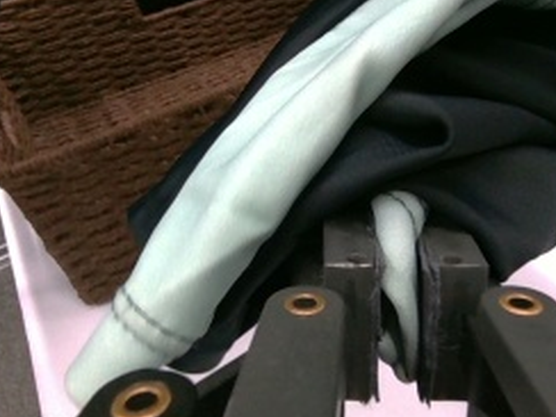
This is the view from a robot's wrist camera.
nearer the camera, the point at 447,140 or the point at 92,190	The point at 447,140.
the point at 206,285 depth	85 millimeters.
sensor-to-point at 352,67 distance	77 millimeters.
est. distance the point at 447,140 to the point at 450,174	8 millimeters.
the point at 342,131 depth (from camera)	80 millimeters.
